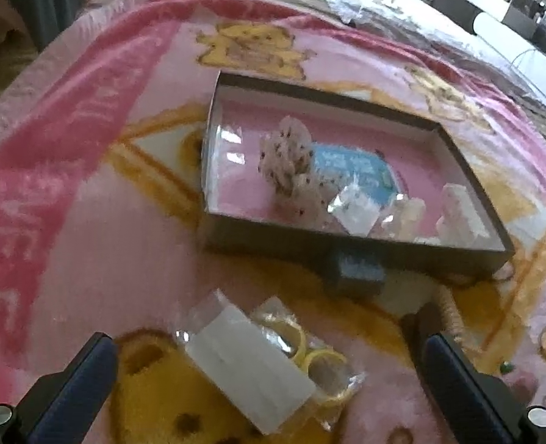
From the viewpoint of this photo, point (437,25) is 122.3 cm away.
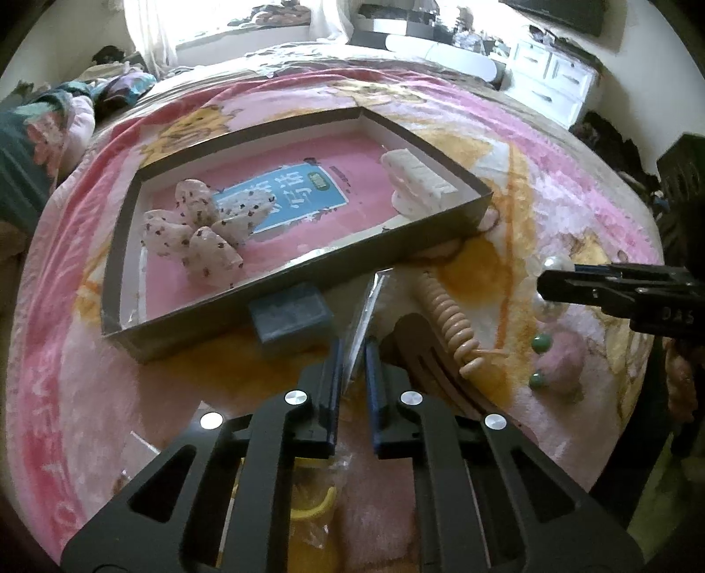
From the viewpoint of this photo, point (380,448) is 6.6 cm away.
